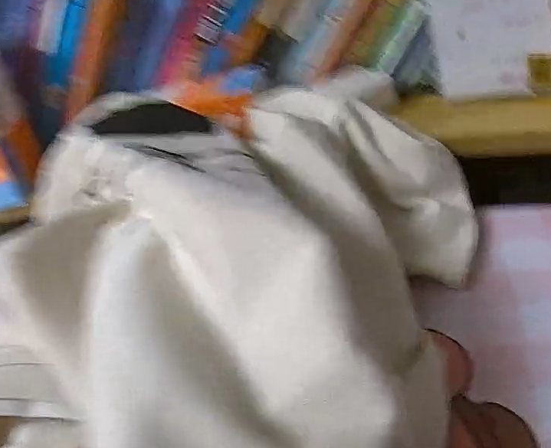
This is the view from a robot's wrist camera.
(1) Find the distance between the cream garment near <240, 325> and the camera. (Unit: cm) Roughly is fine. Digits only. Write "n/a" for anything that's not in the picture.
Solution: 17
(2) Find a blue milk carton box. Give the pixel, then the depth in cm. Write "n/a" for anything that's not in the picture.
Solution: n/a
